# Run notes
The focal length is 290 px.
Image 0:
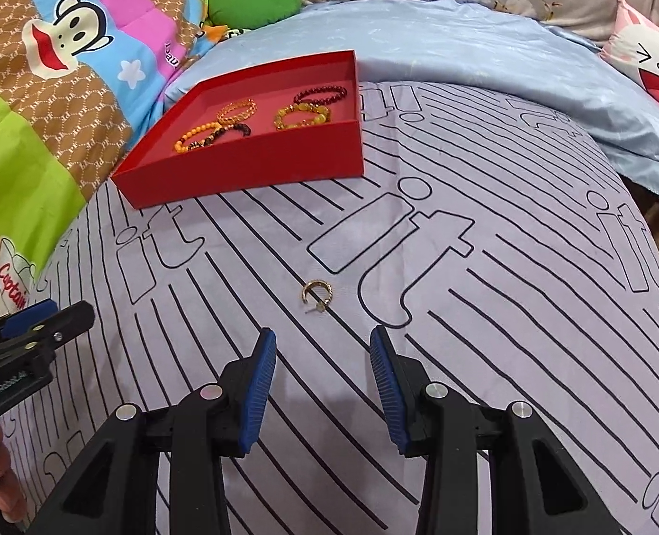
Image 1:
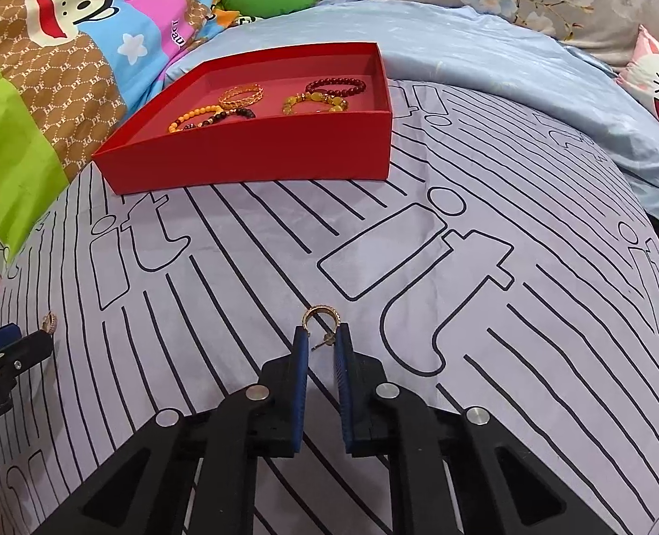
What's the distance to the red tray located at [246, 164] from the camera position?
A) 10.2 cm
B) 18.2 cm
B

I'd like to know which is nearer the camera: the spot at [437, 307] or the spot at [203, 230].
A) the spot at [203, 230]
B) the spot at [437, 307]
B

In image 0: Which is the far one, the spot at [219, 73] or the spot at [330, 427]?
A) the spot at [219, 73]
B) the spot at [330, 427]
A

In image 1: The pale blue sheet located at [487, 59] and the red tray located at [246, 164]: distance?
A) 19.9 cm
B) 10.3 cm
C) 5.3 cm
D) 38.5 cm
D

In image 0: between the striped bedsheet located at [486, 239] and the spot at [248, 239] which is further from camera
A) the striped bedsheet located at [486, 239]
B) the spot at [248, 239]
B

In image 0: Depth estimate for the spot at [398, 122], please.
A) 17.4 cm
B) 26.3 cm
B

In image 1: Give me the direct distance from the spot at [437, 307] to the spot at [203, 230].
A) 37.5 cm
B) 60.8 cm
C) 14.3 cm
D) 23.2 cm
C

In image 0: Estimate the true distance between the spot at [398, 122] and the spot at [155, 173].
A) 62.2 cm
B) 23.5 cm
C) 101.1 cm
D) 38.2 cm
B

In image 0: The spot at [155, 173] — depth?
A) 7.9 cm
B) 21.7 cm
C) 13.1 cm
B

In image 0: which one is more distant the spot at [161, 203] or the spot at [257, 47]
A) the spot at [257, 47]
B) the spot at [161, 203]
A

